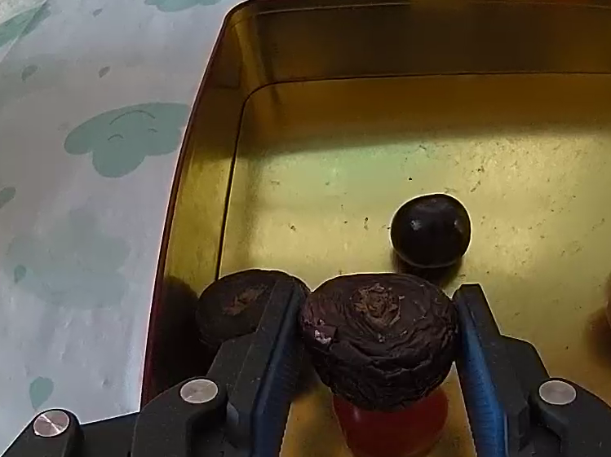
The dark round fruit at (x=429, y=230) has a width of 27 mm.
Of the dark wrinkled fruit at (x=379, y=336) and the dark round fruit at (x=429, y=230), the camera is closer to the dark wrinkled fruit.
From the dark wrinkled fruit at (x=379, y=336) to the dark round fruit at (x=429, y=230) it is 65 mm.
